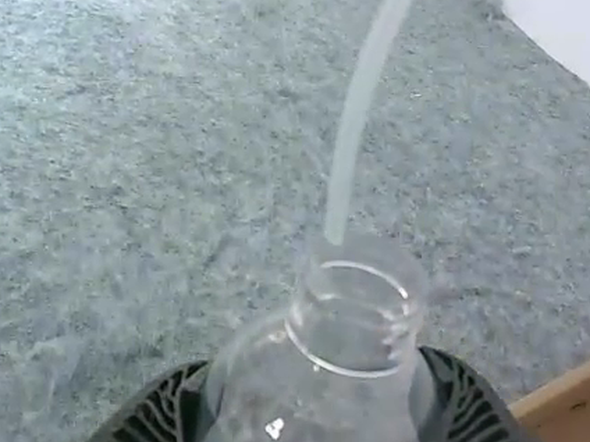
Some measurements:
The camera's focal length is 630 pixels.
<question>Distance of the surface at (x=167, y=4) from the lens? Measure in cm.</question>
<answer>38.9 centimetres.</answer>
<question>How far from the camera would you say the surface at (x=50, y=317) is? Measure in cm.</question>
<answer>23.4 centimetres.</answer>
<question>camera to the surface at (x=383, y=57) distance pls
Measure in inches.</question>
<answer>15.7 inches.</answer>
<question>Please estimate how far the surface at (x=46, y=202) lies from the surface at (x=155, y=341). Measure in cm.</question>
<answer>7.9 centimetres.</answer>
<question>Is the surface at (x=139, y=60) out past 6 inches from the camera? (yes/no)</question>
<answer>Yes.</answer>
